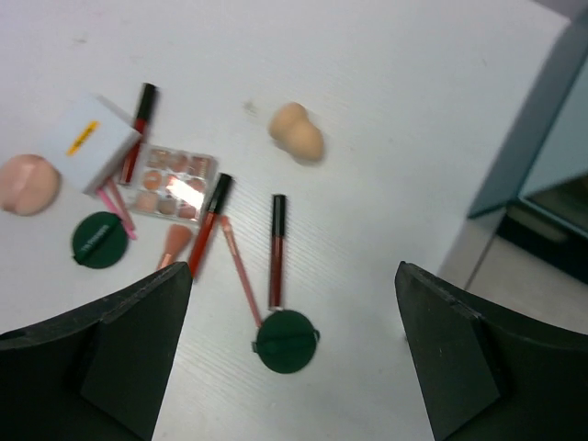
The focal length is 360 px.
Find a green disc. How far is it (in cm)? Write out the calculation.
Pixel: (287, 341)
Opposite edges: (263, 364), (308, 319)
Apparent span = sqrt((308 - 263)**2 + (364 - 319)**2) = 64 px
Actual span ~ 5.3 cm
Distance = focal length * actual span / apparent span = 360 * 5.3 / 64 = 29.8 cm
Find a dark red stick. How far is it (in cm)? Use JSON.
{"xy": [276, 248], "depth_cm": 32.1}
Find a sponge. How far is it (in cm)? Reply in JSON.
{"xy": [296, 131], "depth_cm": 31.8}
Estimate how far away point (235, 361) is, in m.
0.31
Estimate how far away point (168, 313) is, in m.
0.12
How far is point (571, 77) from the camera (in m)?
0.28
